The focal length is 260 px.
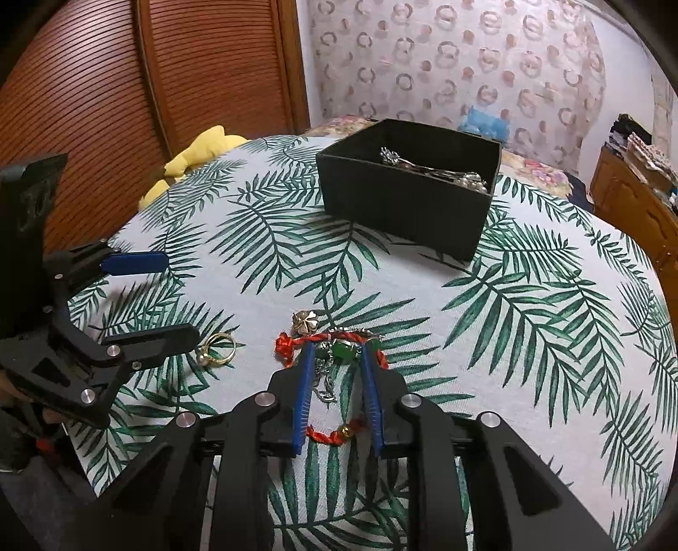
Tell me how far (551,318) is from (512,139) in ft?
6.645

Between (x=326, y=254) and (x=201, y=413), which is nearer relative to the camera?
(x=201, y=413)

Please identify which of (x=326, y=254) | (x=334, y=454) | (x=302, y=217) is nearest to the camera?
(x=334, y=454)

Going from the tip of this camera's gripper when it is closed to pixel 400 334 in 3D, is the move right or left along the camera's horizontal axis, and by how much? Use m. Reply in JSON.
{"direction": "right", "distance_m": 0.034}

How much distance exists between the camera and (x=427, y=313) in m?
0.147

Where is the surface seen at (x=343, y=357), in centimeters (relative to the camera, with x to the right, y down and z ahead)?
(0.3, 3.8, 13.5)

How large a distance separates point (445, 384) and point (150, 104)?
106.7 cm

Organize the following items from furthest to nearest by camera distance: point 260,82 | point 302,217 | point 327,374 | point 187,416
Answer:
point 260,82 → point 302,217 → point 327,374 → point 187,416

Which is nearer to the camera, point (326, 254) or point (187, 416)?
point (187, 416)

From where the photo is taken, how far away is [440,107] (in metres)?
1.519

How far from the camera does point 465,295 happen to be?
15.2 centimetres

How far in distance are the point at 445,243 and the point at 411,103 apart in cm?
204.9

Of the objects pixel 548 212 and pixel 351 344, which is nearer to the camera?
pixel 351 344

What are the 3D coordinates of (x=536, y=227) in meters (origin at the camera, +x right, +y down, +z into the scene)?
(0.188, -0.055, 0.190)

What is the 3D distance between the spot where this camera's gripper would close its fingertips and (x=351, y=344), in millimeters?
11

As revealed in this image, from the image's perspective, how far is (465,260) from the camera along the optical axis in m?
0.169

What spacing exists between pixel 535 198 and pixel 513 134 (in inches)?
72.98

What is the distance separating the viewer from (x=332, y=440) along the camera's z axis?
107mm

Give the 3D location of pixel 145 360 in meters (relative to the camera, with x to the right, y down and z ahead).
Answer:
(-0.091, 0.035, 0.095)

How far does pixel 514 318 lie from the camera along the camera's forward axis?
0.136 m

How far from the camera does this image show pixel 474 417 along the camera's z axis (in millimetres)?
104

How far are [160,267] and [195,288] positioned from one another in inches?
1.71

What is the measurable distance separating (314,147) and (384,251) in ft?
0.797

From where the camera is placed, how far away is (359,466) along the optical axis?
0.098 m

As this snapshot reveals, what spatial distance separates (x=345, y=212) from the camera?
206mm

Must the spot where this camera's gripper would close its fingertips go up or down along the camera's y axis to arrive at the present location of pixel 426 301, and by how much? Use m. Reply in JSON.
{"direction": "up", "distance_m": 0.027}

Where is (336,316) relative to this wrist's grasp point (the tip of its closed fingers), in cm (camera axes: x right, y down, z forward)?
(-0.2, -1.9, 2.3)
